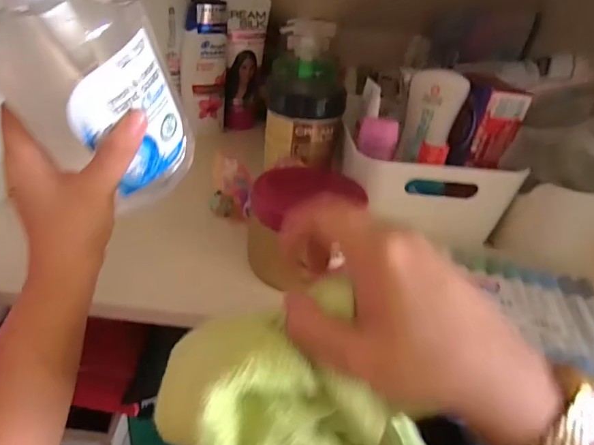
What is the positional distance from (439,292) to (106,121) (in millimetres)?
197

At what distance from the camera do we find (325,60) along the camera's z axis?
1.967 feet

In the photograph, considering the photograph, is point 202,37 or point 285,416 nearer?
point 285,416

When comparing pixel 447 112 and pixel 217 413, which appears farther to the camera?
pixel 447 112

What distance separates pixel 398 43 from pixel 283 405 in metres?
0.76

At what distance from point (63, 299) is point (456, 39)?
758 mm

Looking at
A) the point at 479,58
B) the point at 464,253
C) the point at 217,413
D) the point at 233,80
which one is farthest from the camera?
the point at 479,58

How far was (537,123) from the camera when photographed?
57.2cm

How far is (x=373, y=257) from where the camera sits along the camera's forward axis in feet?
0.64

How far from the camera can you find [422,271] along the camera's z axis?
19.8cm

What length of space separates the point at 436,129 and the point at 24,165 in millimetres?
406

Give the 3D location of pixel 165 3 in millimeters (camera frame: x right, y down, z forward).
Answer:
(-199, -328, 582)

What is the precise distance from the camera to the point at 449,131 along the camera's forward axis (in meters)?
0.48

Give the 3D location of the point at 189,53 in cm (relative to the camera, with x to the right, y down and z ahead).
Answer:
(-17.2, -26.8, 62.2)

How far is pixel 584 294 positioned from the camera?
0.40 meters

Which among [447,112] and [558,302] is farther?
[447,112]

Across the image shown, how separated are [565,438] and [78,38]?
29.5 cm

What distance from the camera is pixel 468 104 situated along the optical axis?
1.510 feet

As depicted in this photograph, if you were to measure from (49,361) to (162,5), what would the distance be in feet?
1.77

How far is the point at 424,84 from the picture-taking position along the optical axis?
46.6 cm

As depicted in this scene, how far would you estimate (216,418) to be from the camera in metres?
0.19

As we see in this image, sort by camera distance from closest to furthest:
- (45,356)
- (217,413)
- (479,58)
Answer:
(217,413) → (45,356) → (479,58)

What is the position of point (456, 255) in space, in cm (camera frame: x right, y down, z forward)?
(14.9, 3.1, 43.2)
